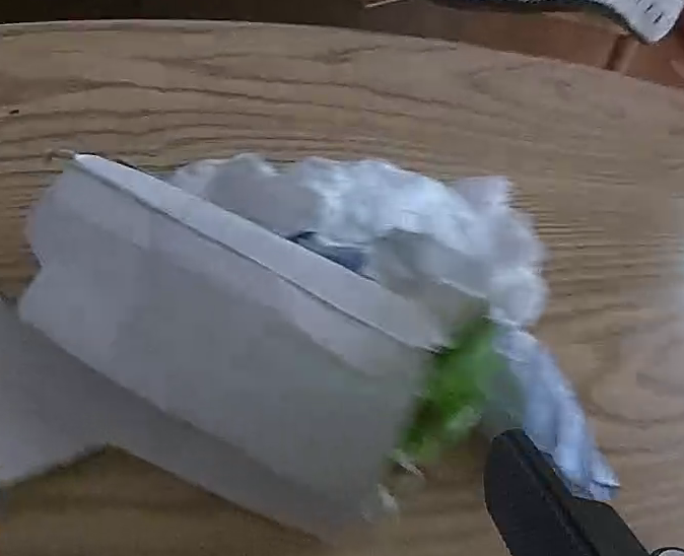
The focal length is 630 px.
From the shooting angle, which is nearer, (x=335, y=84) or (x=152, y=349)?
(x=152, y=349)

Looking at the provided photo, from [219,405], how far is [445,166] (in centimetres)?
16.1

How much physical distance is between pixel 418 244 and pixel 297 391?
82 mm

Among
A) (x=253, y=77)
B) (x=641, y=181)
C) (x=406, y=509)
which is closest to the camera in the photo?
(x=406, y=509)

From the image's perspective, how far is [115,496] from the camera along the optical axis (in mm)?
138

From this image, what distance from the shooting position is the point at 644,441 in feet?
0.634

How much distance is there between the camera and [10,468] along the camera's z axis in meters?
0.132

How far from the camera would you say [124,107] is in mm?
224

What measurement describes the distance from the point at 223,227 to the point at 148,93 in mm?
129

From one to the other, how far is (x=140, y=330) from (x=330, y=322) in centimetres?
4.0

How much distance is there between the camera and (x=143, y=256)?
5.06 inches

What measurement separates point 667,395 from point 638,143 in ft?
0.545

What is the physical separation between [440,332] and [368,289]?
0.017 m

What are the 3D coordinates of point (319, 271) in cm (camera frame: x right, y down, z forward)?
(-0.5, -0.1, 13.1)

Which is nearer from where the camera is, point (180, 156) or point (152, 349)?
point (152, 349)

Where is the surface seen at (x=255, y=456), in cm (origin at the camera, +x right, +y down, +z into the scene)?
(-1.7, 3.6, 12.3)

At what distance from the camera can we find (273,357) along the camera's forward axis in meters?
0.123

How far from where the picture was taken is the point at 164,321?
126 millimetres

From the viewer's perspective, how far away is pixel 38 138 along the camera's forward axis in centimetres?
20.3

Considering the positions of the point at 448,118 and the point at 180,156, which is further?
the point at 448,118

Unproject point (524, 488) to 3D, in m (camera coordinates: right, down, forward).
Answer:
(0.032, 0.035, 0.100)

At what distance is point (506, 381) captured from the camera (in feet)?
0.520

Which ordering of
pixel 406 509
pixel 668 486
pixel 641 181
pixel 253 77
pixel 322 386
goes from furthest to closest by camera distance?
pixel 641 181
pixel 253 77
pixel 668 486
pixel 406 509
pixel 322 386
